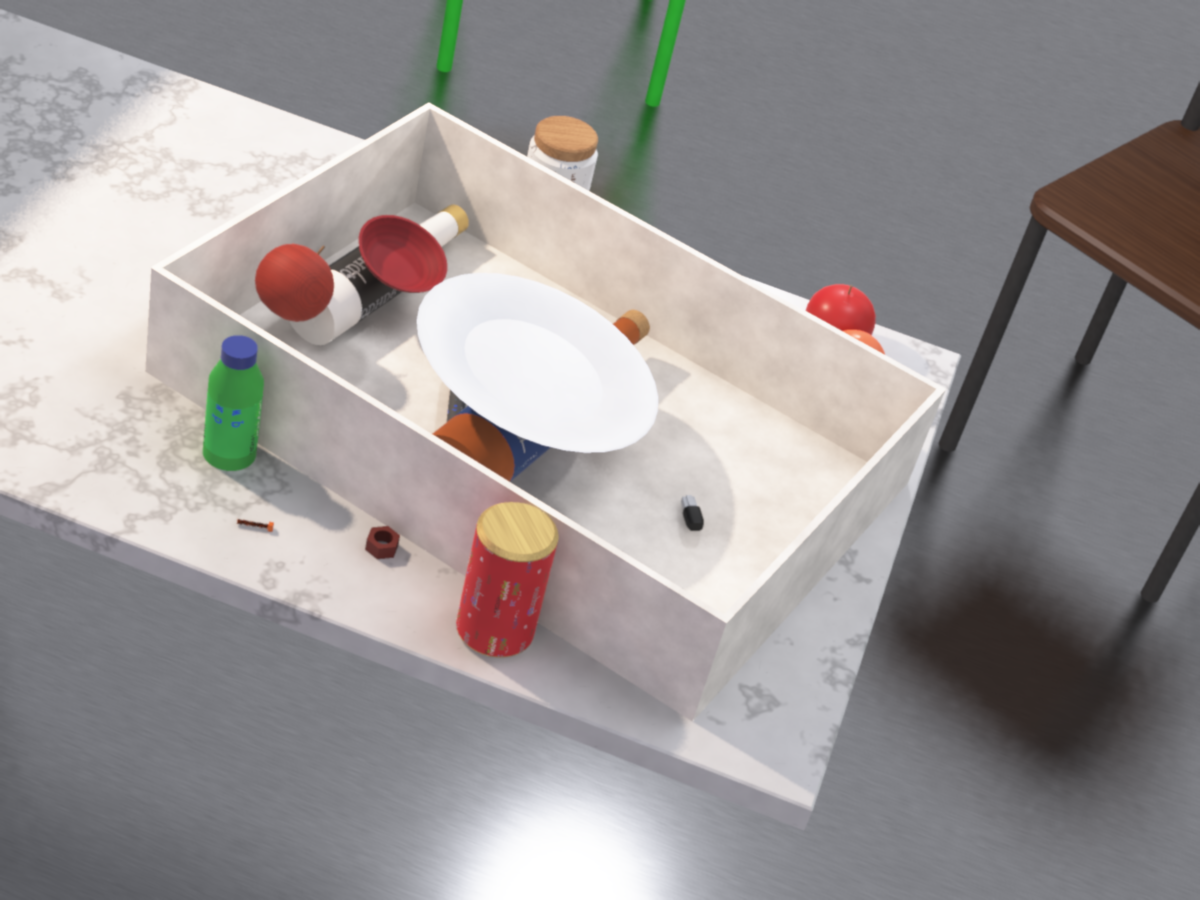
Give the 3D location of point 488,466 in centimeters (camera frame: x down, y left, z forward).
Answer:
(1.4, 9.6, 173.5)

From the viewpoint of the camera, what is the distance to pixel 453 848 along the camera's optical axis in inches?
92.71

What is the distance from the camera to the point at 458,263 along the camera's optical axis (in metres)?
2.041

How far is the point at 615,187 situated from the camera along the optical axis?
3.425 metres

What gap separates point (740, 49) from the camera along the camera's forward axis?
3.850 metres

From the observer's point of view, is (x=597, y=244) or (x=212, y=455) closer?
(x=212, y=455)

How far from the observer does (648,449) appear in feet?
6.190

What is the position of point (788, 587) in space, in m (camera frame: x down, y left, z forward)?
(0.116, -0.159, 1.704)

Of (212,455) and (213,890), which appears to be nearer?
(212,455)

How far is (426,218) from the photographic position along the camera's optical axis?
2.087 m

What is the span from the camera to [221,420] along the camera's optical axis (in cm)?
172.5

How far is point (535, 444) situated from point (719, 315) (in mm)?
268

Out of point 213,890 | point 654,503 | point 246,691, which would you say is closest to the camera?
point 654,503

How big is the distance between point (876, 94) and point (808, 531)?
2.304 m

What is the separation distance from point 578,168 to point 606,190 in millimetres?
1386

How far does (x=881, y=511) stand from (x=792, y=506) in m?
0.087

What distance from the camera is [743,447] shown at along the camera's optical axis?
191.5cm
